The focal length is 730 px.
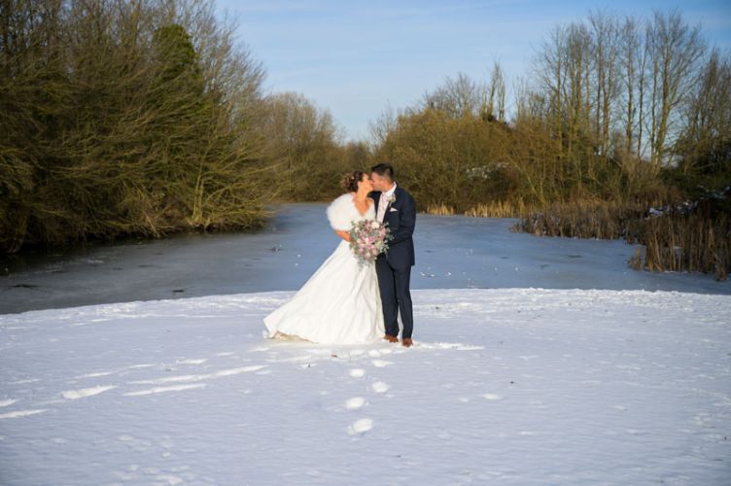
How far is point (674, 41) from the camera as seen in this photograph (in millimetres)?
32281

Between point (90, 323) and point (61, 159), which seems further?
point (61, 159)

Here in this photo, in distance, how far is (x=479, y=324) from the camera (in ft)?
26.7

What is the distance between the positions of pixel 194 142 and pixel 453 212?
14673mm

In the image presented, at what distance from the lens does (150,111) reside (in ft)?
76.3

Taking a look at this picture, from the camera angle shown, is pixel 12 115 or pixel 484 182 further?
pixel 484 182

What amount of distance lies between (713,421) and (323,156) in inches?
1948

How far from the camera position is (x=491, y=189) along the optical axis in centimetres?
3678

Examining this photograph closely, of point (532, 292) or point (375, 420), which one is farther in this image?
point (532, 292)

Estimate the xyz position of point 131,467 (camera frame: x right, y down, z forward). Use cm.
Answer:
(-119, 114, 371)

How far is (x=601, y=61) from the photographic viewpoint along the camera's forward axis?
3288 cm

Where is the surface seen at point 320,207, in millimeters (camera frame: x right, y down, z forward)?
(-2576, -2022, 41656)

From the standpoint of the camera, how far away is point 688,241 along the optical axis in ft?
50.7

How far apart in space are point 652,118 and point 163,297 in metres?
26.2

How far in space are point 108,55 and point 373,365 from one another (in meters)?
19.1

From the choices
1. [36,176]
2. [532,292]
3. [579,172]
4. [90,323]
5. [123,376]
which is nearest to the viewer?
[123,376]

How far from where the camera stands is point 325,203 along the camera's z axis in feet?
155

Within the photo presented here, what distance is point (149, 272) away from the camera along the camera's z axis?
1562 cm

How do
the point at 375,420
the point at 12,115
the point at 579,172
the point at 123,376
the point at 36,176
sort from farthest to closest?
1. the point at 579,172
2. the point at 36,176
3. the point at 12,115
4. the point at 123,376
5. the point at 375,420

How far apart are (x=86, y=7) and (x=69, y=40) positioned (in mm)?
2361

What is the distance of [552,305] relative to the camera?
31.8 feet

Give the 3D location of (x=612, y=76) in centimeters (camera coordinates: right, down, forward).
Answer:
(1104, -744, 3262)

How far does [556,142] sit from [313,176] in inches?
847
